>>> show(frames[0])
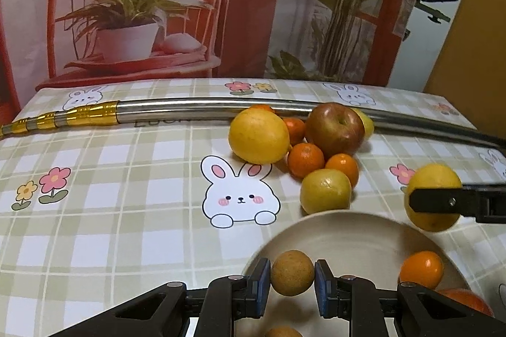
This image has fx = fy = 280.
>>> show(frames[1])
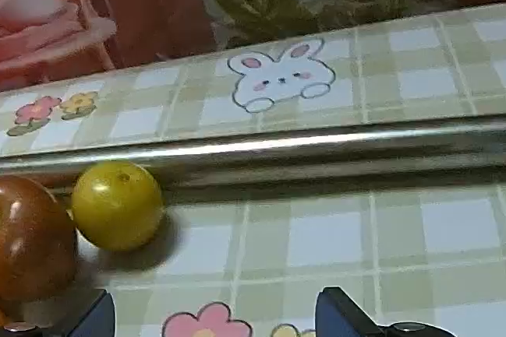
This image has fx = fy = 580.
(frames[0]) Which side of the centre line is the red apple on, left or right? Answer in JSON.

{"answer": "right"}

